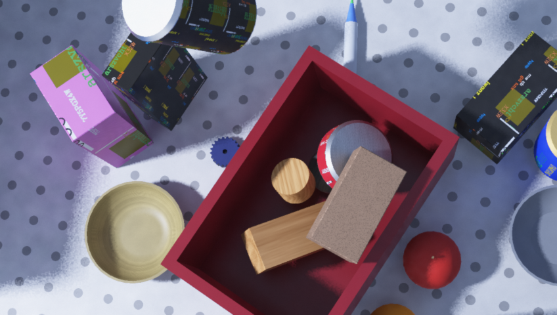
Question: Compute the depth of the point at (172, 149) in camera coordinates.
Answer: I'd estimate 47.2 in.

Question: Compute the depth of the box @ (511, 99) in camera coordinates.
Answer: I'd estimate 42.8 in.

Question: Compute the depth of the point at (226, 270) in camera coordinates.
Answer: I'd estimate 45.6 in.

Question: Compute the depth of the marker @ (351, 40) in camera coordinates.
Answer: I'd estimate 46.4 in.

